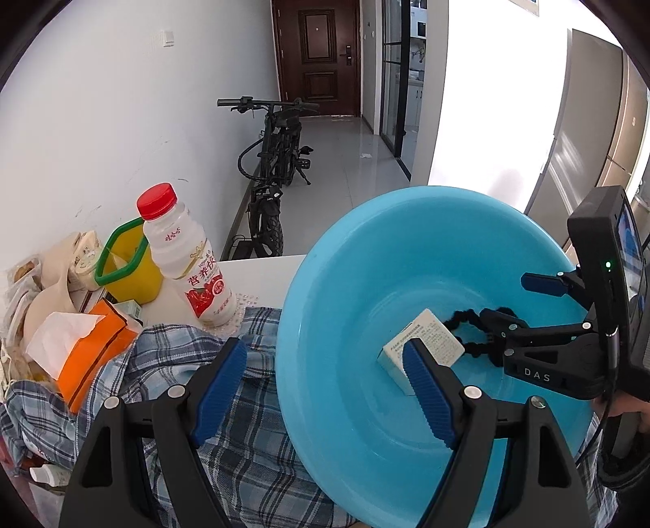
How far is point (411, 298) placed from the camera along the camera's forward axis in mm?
285

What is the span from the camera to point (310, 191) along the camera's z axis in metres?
2.003

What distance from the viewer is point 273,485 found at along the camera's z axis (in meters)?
0.162

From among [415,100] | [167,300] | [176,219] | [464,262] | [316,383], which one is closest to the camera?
[316,383]

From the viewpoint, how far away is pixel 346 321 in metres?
0.234

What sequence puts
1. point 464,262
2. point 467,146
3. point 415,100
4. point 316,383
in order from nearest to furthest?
point 316,383 → point 464,262 → point 467,146 → point 415,100

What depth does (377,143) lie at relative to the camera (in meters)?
2.691

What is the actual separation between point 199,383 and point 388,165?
8.517 feet

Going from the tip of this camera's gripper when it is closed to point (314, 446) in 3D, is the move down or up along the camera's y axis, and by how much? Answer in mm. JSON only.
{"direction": "down", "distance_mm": 70}

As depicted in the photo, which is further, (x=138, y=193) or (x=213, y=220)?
(x=213, y=220)

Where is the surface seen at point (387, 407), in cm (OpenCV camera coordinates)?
(6.6, 14.1, 23.3)

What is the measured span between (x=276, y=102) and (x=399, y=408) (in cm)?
122.9

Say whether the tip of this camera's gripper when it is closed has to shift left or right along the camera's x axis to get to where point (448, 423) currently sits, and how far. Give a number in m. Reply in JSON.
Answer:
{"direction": "right", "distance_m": 0.040}

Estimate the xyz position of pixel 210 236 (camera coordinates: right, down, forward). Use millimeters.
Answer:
(-651, -218, 1309)

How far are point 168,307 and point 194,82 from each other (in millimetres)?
1250

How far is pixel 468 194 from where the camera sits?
222 mm

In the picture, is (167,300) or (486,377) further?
(167,300)

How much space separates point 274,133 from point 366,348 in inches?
63.58

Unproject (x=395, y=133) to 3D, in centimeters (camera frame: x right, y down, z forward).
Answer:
(75.3, -150.2, 227.9)

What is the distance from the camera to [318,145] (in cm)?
262.7

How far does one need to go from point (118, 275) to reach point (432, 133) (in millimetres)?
1621

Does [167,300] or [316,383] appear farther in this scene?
[167,300]

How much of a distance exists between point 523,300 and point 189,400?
12.76 inches

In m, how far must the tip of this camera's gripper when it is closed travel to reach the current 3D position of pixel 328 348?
0.076

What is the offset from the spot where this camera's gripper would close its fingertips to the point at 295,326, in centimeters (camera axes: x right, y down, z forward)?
(-2.0, 0.1, 3.7)

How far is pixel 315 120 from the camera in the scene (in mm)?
3327

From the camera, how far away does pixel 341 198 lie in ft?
6.318
